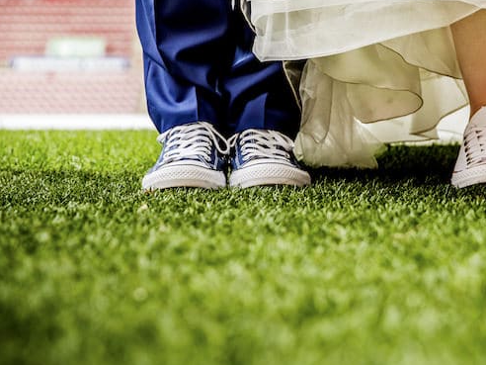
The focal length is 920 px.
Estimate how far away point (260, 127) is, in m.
1.260
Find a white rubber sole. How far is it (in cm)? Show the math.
Pixel: (269, 176)
Opposite edges: (229, 176), (309, 175)
Apparent size = sqrt((309 - 229)^2 + (176 - 175)^2) = 80 px
Real size ≈ 10.3 cm
Depth = focal length * real size / apparent size = 920 * 10.3 / 80 = 118.5 cm
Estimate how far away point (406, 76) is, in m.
1.315
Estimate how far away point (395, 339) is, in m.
0.704
